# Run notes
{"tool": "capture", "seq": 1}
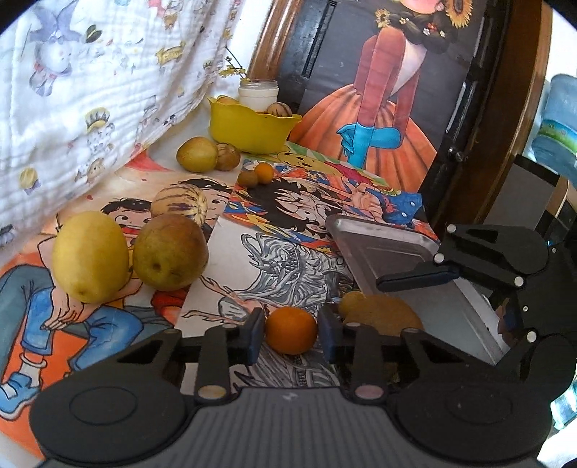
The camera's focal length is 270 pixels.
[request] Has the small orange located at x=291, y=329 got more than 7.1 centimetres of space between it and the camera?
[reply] yes
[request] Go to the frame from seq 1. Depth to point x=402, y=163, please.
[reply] 94.0 centimetres
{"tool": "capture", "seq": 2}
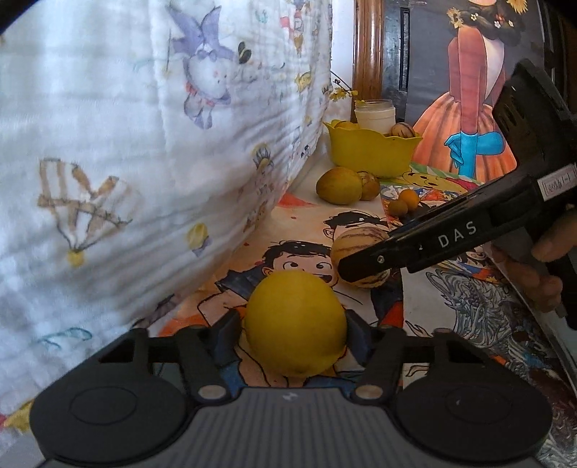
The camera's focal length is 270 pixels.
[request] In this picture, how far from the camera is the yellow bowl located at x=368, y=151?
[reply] 44.6 centimetres
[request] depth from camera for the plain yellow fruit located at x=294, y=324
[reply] 11.4 centimetres
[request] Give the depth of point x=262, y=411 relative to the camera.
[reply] 5.0 centimetres
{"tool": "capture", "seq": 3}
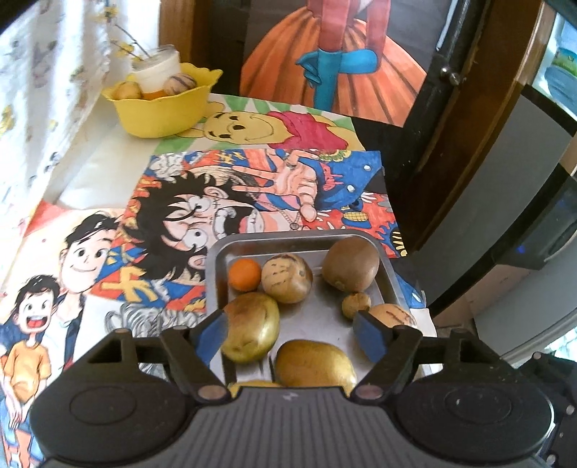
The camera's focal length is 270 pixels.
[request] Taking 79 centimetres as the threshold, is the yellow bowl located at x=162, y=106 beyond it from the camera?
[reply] no
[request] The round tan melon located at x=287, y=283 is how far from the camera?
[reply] 22.8 centimetres
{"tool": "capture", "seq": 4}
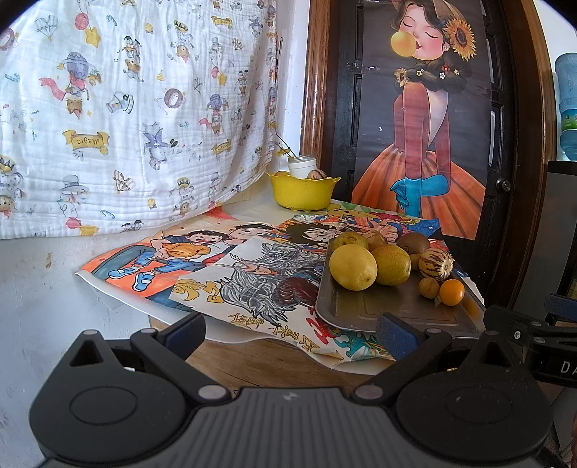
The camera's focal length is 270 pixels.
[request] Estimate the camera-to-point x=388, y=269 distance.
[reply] 30.7 centimetres
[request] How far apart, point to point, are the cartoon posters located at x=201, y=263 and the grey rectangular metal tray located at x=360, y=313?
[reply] 21.4 centimetres
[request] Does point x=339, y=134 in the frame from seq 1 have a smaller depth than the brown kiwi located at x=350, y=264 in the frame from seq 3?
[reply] no
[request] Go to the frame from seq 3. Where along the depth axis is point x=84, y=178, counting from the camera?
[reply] 31.3 centimetres
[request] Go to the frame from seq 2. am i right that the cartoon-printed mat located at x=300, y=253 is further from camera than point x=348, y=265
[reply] yes
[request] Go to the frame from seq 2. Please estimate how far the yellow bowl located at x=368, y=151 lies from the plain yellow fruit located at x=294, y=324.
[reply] 41.6 centimetres
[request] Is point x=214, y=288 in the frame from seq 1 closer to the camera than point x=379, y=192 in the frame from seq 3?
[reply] yes
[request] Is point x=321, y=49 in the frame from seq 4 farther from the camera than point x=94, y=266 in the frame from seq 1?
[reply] yes
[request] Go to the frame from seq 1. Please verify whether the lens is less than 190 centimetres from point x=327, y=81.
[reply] yes
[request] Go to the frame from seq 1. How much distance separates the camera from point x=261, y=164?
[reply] 39.1 centimetres
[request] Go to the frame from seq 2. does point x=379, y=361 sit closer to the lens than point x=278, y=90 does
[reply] yes
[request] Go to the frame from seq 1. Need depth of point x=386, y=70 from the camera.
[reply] 73.3 centimetres
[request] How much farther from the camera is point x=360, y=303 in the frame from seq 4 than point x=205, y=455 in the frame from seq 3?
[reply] 24.2 centimetres
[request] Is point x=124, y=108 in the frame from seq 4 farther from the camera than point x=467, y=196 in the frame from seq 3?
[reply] no
